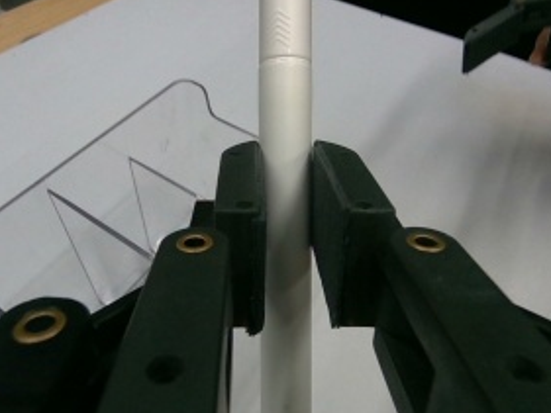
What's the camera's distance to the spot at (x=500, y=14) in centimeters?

Around 24.7 centimeters

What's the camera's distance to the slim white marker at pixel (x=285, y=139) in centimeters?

Around 9.4 centimeters

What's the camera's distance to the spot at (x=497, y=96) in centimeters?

Around 39.5 centimeters

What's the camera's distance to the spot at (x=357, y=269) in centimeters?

Around 7.8 centimeters

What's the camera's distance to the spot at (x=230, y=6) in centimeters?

Around 47.3 centimeters

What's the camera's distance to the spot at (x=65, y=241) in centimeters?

Around 18.1 centimeters

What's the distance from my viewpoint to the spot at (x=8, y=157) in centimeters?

Around 30.3 centimeters

